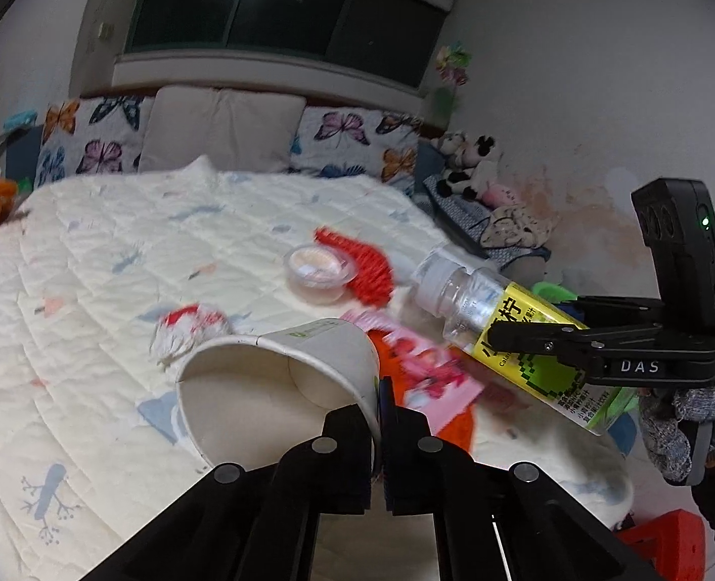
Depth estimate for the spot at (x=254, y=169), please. 101.7 centimetres
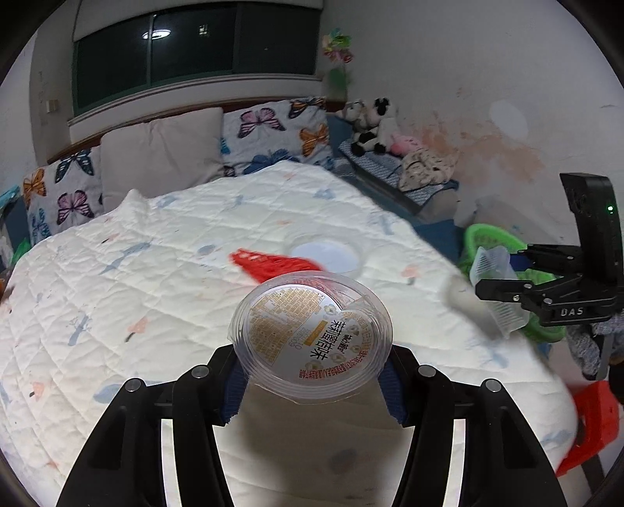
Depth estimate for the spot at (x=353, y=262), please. 28.0 centimetres
